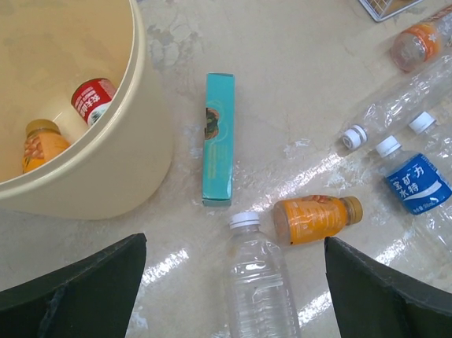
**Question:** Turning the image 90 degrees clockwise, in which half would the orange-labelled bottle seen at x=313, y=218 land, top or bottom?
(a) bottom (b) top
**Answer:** a

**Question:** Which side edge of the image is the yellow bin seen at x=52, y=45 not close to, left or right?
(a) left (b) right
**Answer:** b

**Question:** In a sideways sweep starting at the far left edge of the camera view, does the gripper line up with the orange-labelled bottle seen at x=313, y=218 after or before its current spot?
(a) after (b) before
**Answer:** a

